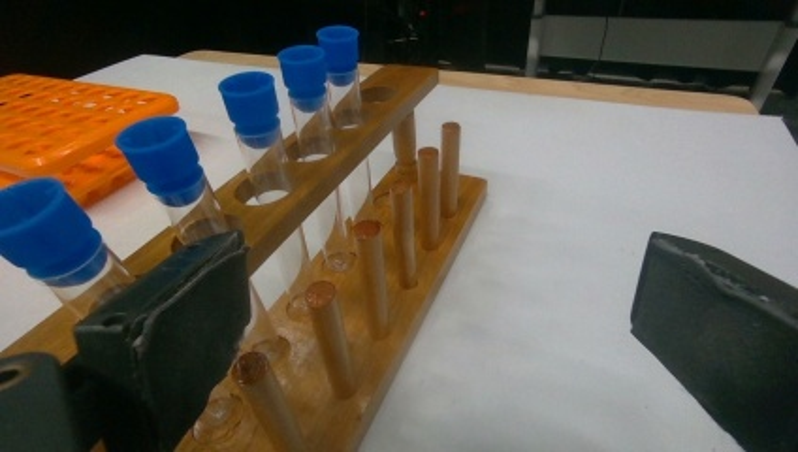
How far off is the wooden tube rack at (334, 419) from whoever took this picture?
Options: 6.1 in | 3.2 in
6.1 in
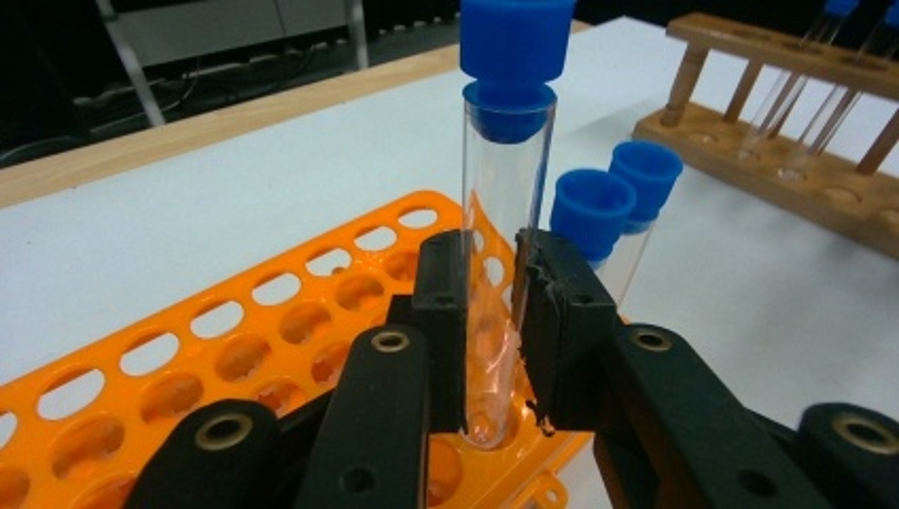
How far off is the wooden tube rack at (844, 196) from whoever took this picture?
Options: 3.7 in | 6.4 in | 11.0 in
11.0 in
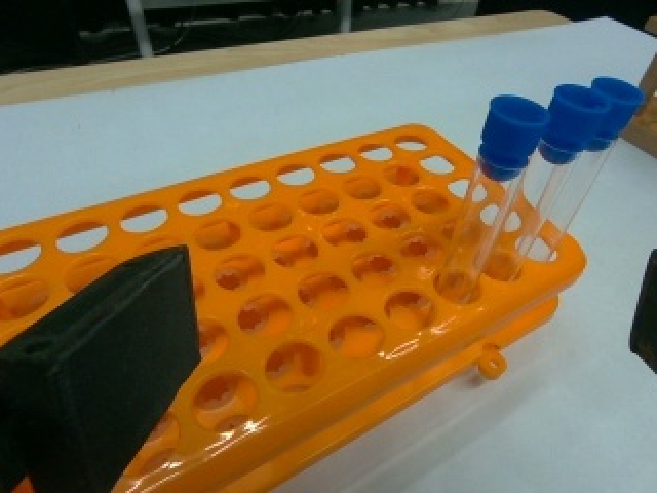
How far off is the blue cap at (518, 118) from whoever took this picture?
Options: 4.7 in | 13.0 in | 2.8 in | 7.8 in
4.7 in
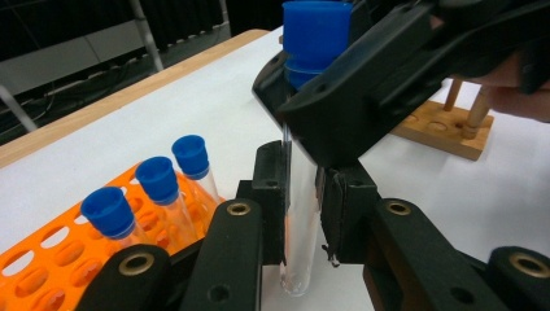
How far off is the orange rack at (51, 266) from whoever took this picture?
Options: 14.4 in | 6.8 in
6.8 in
